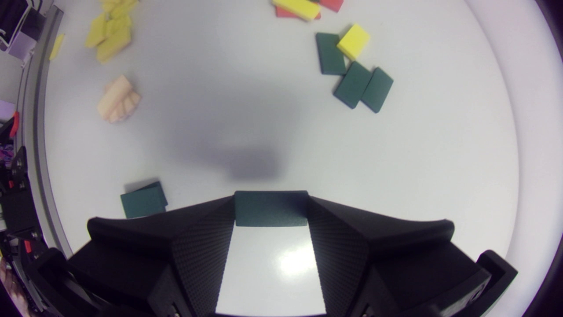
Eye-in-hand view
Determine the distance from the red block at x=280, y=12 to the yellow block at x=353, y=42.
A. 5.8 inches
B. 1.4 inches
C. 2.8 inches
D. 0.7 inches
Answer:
C.
